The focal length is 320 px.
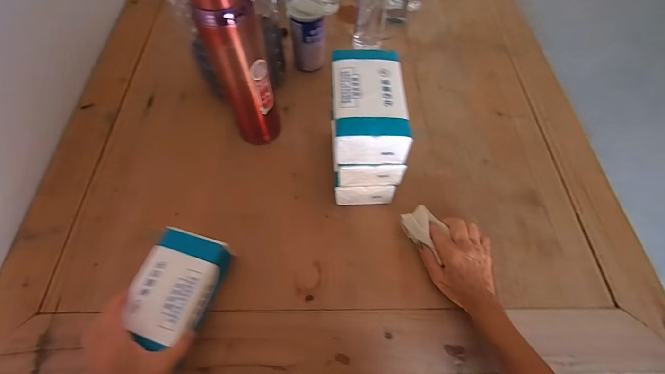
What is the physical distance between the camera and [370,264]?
0.480 m

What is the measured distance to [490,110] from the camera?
0.633m

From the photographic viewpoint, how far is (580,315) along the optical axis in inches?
17.88

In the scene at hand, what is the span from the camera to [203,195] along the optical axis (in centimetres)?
54.2

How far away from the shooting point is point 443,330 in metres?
0.430

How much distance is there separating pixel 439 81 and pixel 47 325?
0.764m

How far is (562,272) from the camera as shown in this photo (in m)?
0.474

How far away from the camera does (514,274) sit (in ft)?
1.548

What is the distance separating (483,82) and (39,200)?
33.26 inches

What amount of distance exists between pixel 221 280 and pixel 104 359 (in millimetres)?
146

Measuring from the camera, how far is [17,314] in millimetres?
447

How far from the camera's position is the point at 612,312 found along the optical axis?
452 millimetres

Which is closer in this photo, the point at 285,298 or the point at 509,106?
the point at 285,298

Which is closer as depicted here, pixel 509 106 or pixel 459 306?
pixel 459 306

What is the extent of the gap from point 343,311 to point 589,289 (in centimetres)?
35.7

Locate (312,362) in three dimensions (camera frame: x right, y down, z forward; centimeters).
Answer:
(-2.6, 22.9, 42.2)

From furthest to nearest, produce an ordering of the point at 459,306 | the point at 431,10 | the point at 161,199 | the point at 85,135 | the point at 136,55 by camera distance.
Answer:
the point at 431,10 > the point at 136,55 > the point at 85,135 > the point at 161,199 > the point at 459,306

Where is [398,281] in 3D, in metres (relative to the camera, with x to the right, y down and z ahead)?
(0.096, 0.136, 0.464)

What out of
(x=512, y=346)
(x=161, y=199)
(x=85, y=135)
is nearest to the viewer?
(x=512, y=346)

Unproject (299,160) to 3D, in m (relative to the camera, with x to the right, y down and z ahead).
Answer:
(-0.058, -0.046, 0.565)

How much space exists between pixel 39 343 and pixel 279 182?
0.387 m

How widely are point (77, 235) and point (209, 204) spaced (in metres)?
0.203

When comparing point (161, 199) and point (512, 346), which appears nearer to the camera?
point (512, 346)
